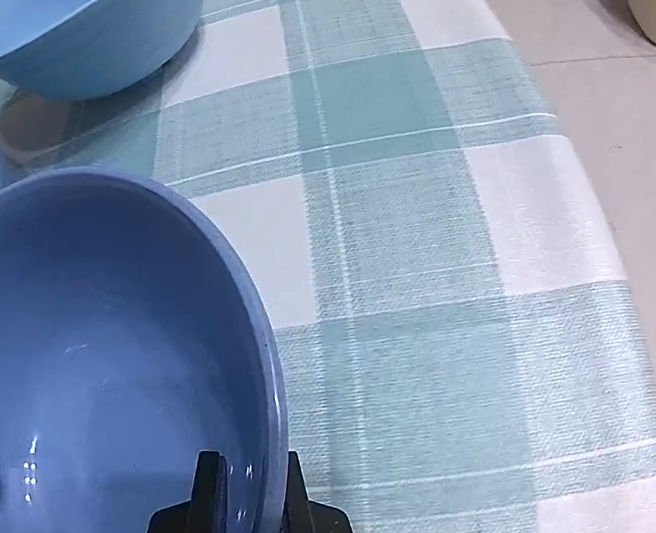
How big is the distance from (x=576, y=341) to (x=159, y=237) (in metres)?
0.154

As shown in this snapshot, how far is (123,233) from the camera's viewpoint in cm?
15.3

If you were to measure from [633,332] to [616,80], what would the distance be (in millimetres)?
856

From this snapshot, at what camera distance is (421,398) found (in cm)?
17.3

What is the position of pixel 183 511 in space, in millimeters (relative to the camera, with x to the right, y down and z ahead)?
(-27, 47, 85)

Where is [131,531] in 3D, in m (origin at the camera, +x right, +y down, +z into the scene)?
(-0.067, 0.092, 0.145)

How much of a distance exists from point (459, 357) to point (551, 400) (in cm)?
3.9

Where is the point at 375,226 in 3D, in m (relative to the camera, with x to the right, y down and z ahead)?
(0.020, -0.017, 0.208)

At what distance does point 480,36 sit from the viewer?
25.2 cm

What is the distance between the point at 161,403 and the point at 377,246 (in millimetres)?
105

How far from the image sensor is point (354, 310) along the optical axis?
0.633ft

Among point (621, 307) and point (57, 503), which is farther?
point (621, 307)

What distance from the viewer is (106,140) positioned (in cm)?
26.9

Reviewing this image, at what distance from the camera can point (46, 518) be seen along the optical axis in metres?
0.149

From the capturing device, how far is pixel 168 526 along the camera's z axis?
0.263ft

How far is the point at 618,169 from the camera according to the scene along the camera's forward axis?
27.88 inches

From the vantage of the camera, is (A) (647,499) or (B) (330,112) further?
(B) (330,112)

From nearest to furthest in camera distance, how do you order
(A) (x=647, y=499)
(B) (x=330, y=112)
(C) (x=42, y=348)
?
(A) (x=647, y=499), (C) (x=42, y=348), (B) (x=330, y=112)

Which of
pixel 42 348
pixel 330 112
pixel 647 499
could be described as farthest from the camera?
pixel 330 112

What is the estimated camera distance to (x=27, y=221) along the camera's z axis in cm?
15.0

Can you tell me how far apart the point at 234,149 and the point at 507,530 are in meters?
0.208

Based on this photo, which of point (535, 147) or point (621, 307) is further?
point (535, 147)

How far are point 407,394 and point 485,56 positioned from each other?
7.27 inches
